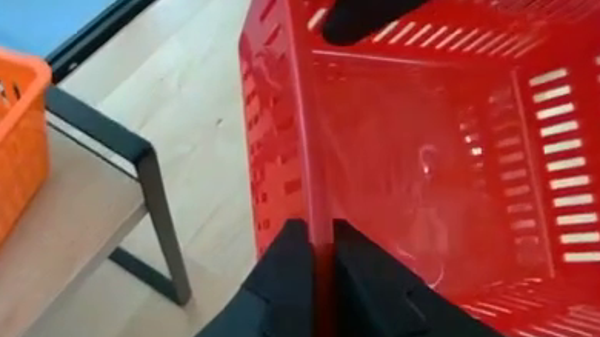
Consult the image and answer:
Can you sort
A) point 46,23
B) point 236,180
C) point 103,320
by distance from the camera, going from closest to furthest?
point 103,320, point 236,180, point 46,23

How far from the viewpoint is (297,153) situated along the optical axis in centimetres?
10.8

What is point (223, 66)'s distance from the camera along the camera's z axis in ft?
1.468

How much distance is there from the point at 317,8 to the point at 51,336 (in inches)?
10.94

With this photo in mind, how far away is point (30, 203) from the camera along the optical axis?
0.204m

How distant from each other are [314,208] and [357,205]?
8.7 cm

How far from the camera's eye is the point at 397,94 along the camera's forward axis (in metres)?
0.203

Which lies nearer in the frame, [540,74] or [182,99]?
[540,74]

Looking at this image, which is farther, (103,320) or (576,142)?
(103,320)

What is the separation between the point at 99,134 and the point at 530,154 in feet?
0.603

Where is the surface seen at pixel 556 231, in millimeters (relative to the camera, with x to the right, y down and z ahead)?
(109, 27, 220)

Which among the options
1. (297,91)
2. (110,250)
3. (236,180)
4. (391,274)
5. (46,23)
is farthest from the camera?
(46,23)

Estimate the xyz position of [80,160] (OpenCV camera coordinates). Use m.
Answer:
(-0.097, -0.003, 0.217)

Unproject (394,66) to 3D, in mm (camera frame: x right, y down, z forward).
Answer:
(38, -41, 204)

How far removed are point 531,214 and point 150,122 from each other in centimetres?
30.1

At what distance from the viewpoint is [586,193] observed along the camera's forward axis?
0.216 meters

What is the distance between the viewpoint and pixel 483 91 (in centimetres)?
22.1

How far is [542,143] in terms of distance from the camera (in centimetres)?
22.5

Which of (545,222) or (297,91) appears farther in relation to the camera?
(545,222)

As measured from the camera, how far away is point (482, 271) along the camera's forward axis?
20.4cm

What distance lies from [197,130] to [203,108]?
0.077ft

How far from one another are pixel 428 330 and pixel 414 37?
159mm

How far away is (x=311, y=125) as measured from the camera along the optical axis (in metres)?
0.110
